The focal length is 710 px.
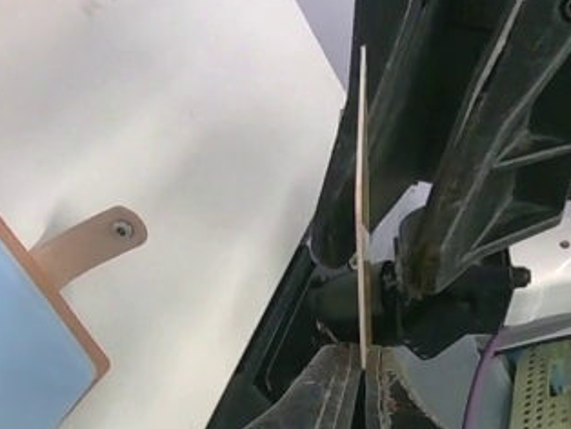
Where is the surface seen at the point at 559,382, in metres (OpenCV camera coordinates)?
(0.326, 0.200, 0.801)

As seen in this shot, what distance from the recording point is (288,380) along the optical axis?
451mm

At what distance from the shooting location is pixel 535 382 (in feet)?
2.716

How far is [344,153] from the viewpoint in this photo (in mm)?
175

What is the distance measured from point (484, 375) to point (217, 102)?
1.453 ft

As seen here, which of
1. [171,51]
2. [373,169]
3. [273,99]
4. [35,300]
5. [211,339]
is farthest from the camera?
[273,99]

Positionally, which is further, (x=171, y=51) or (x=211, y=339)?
(x=171, y=51)

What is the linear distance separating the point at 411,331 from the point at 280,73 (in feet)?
0.867

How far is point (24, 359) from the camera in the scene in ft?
0.984

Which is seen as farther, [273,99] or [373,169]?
[273,99]

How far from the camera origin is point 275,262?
1.656 ft

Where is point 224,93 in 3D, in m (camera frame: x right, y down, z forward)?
(-0.041, -0.084, 0.522)

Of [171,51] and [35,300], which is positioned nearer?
[35,300]

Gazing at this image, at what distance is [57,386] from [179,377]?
0.088 metres

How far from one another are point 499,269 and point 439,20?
25.4 centimetres

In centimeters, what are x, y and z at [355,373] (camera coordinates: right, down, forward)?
(1.2, 2.7, 11.7)

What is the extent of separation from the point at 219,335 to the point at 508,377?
1.805 feet

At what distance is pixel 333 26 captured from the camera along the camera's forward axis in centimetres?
71.0

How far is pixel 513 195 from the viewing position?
0.208 metres

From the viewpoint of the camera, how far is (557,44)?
175 millimetres

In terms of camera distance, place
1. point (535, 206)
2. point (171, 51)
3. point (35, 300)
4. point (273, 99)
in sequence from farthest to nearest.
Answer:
point (273, 99)
point (171, 51)
point (35, 300)
point (535, 206)

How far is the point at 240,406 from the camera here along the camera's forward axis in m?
0.416

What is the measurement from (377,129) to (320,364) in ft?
0.238
